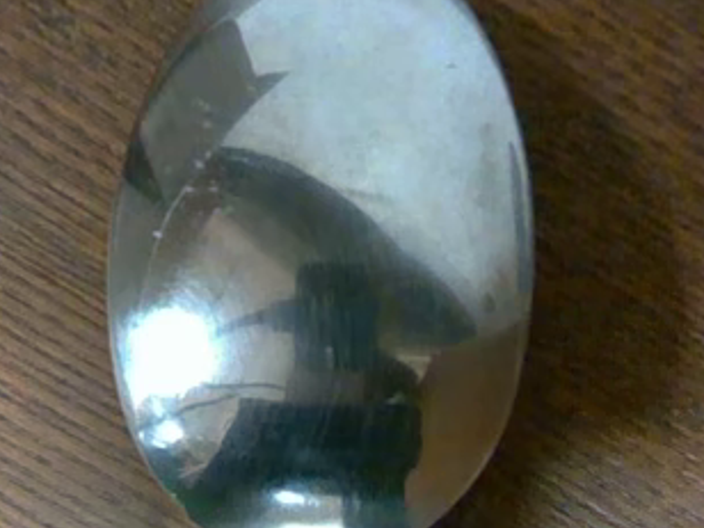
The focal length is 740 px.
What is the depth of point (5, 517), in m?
0.099
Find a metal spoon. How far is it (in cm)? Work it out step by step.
Pixel: (321, 275)
Edges: (117, 370), (517, 370)
Span in the image = 517 - 117 = 400 px
Real span ≈ 3.8 cm
Distance = focal length · real span / span in the image = 740 · 3.8 / 400 = 7.0 cm
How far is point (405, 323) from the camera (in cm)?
6.7
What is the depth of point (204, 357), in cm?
6.9
